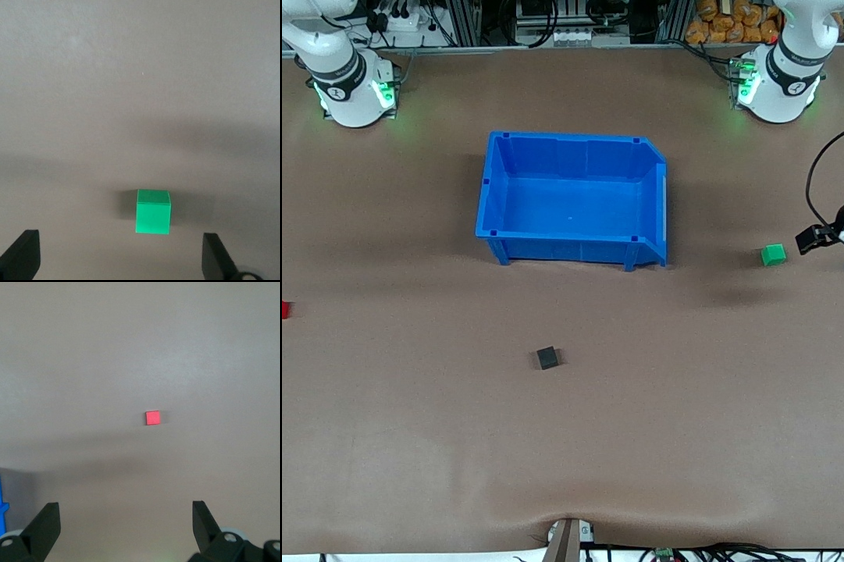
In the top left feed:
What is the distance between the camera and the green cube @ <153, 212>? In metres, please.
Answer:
Approx. 0.269 metres.
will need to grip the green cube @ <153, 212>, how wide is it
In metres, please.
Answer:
Approx. 0.034 metres.
